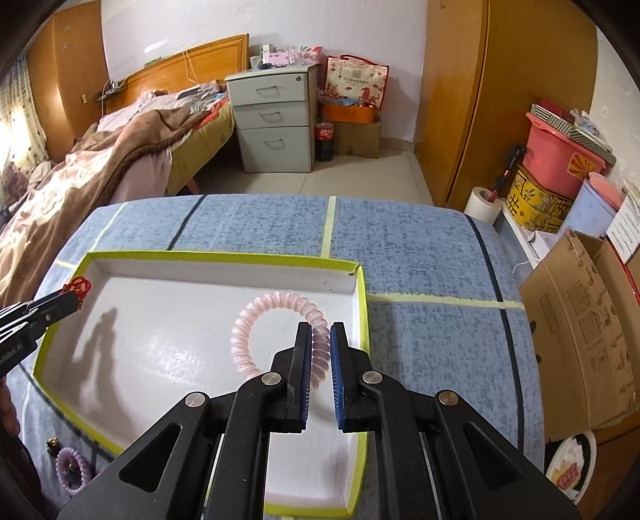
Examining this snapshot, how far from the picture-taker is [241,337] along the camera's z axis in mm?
121

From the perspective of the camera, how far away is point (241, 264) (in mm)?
168

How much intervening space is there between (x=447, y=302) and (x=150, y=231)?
306 millimetres

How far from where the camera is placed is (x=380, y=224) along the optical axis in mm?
226

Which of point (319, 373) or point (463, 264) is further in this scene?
point (463, 264)

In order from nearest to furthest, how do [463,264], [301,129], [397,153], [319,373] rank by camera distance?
[319,373], [463,264], [301,129], [397,153]

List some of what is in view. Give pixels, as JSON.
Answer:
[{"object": "purple spiral hair tie", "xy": [72, 470]}, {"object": "pale pink spiral hair tie", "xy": [256, 320]}]

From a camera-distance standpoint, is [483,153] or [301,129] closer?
[483,153]

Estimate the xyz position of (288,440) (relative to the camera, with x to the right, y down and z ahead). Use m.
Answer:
(-0.017, 0.099, 0.116)

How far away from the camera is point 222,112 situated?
963mm

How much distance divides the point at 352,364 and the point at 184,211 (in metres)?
0.258

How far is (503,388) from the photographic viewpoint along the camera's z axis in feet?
0.403

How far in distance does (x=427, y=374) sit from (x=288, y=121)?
47.19 inches

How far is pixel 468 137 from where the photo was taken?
642 millimetres

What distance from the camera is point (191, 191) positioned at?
998 mm

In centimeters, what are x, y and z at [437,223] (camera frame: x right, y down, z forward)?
(12.0, -4.6, 22.6)

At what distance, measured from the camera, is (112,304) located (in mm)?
172

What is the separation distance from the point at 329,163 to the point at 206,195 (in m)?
1.190
